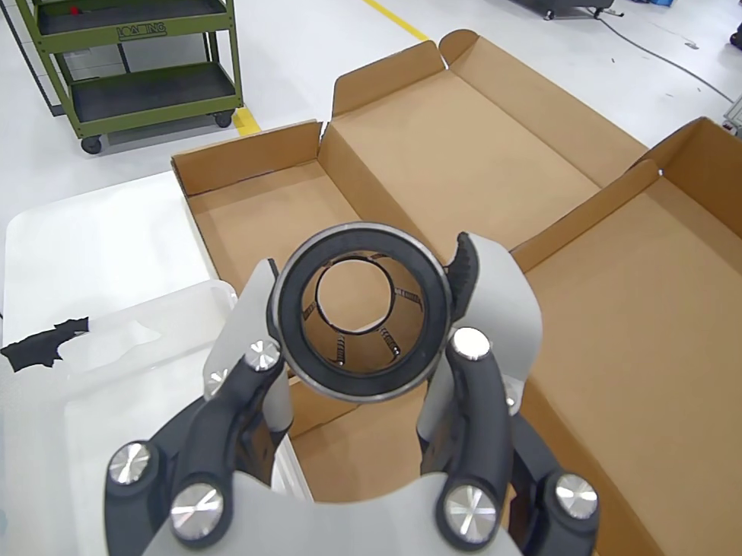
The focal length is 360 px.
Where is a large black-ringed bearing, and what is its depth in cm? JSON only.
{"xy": [336, 243], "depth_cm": 10.6}
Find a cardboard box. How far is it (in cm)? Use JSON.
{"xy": [688, 379], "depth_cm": 25.6}
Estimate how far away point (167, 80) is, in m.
1.514
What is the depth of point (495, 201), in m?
0.412
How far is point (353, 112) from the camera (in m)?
0.514
